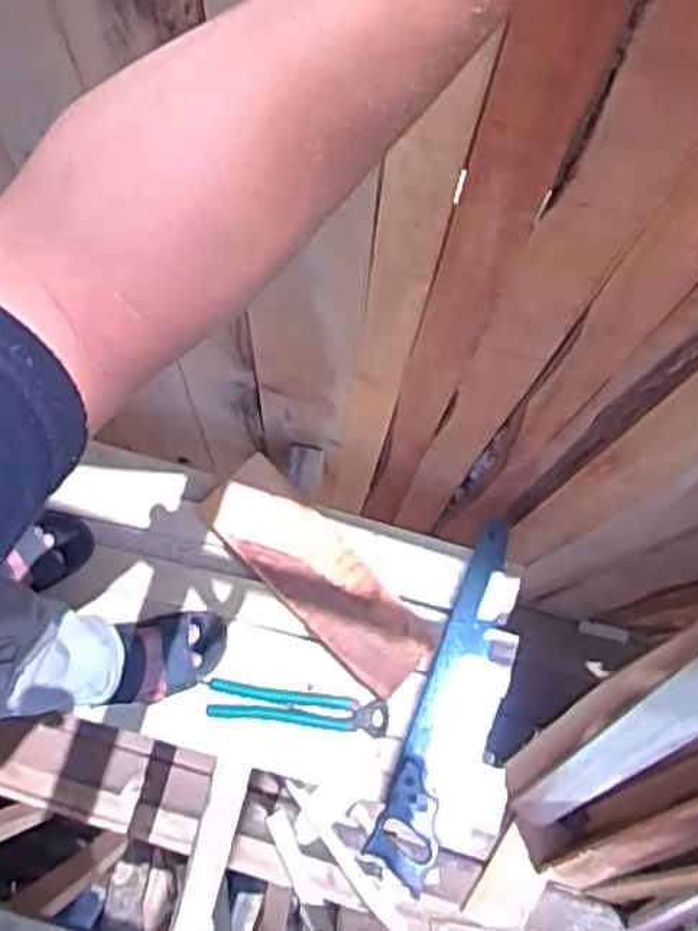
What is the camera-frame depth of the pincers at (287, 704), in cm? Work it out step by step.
Edge pixels: (208, 704), (388, 727)
True span across the line of sight ≈ 25.0 cm
Span in the image = √((388 - 208)² + (727 - 704)²) = 181 px
Focal length ≈ 910 px
Depth = focal length × true span / span in the image = 910 × 25.0 / 181 = 125.7 cm
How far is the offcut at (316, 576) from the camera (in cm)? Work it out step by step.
Edge pixels: (224, 479), (411, 674)
True span across the line of sight ≈ 38.1 cm
Span in the image = √((411 - 224)² + (674 - 479)²) = 270 px
Depth = focal length × true span / span in the image = 910 × 38.1 / 270 = 128.4 cm
